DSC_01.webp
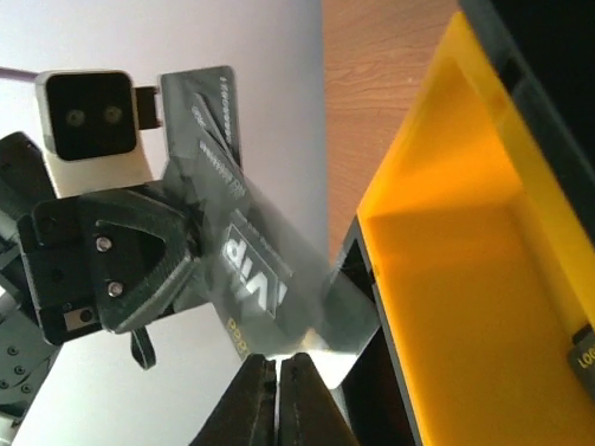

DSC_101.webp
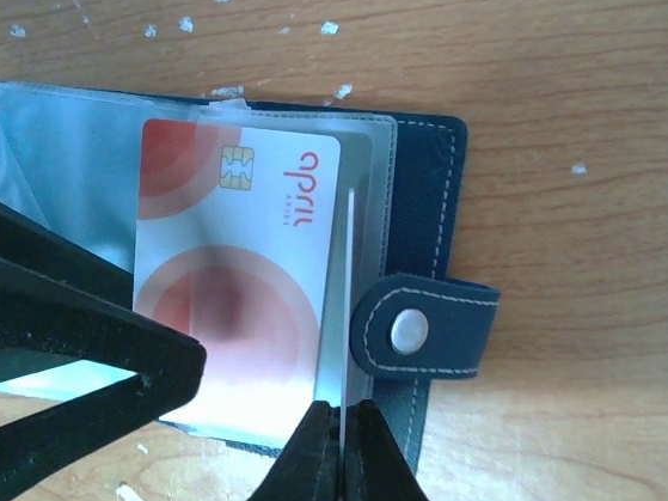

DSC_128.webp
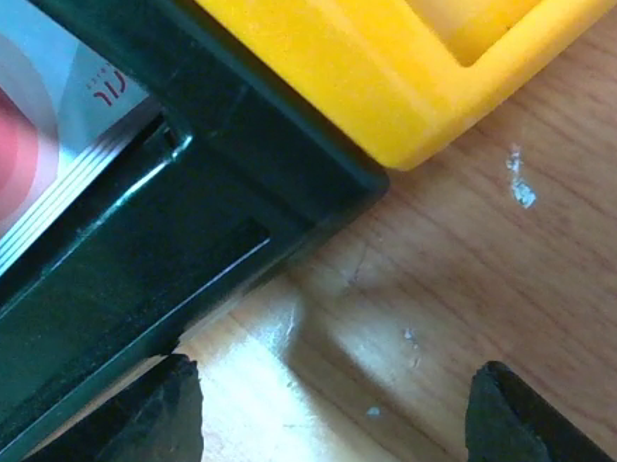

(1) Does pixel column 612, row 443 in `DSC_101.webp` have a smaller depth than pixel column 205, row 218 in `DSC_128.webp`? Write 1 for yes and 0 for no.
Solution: 0
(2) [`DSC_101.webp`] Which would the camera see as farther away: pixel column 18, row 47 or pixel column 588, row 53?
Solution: pixel column 18, row 47
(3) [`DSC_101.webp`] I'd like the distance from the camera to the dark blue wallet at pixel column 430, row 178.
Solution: approx. 5 in
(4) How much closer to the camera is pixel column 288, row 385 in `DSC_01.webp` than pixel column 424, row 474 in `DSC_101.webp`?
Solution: 2 in
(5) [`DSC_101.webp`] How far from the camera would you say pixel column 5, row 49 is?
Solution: approx. 6 in
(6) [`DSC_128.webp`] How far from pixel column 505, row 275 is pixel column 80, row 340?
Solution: approx. 3 in
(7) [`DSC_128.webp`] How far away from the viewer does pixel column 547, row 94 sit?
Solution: approx. 4 in
